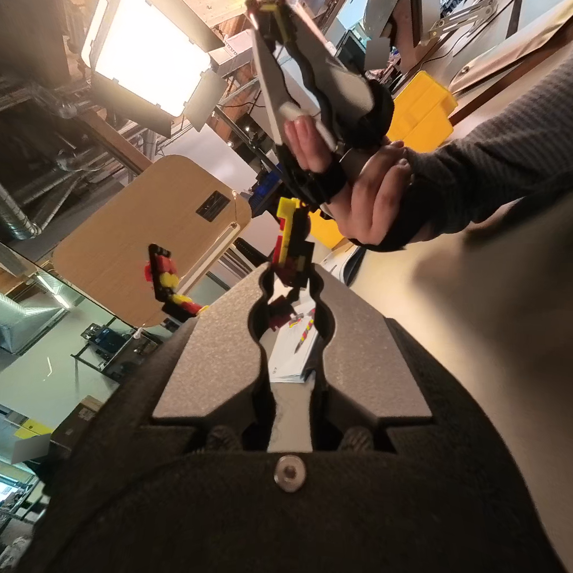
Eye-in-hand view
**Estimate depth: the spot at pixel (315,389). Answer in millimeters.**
245 mm

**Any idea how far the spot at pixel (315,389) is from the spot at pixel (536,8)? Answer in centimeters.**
81.3 cm

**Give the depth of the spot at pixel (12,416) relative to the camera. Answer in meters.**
4.556 m

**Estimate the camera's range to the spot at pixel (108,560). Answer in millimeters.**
40 mm

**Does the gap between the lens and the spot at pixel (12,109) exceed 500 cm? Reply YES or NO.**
NO

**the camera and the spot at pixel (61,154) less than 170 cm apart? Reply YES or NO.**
NO

